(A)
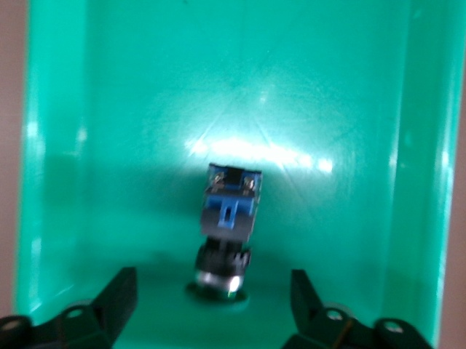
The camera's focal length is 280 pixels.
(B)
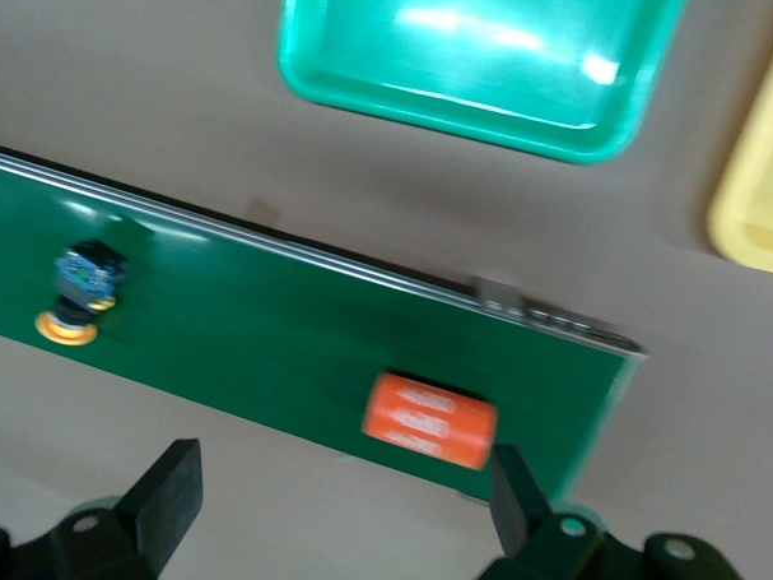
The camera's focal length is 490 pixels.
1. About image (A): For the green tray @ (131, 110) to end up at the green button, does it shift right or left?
right
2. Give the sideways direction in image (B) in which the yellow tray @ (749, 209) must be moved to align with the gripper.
left
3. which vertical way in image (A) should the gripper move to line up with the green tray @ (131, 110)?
up
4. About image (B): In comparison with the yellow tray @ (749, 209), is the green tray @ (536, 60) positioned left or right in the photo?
left
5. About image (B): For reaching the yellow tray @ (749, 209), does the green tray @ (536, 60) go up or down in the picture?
down
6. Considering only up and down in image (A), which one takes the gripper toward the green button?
up
